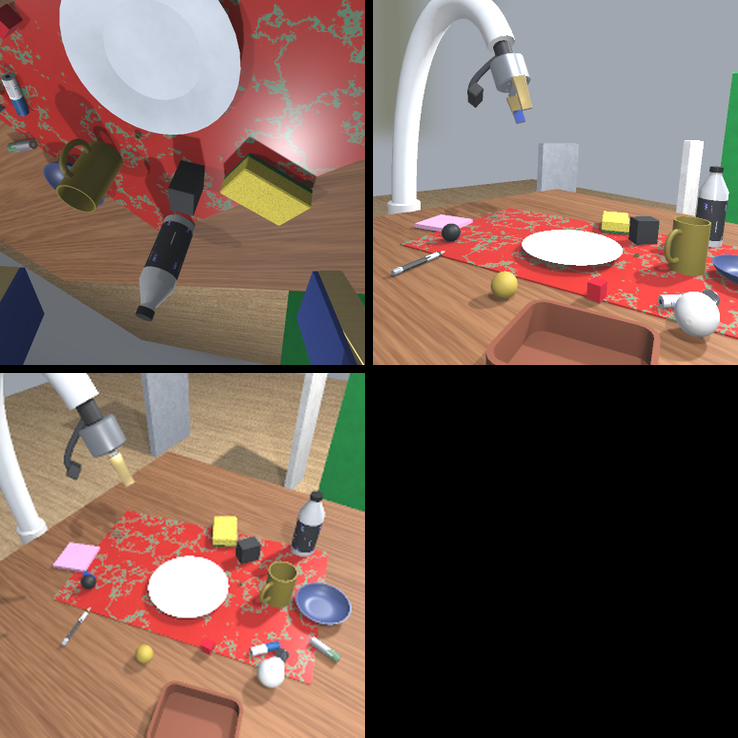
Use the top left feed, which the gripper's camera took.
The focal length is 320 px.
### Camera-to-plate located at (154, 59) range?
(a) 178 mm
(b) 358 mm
b

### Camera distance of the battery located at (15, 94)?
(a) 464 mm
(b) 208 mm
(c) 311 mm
a

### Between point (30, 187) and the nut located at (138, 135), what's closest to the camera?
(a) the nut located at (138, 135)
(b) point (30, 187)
a

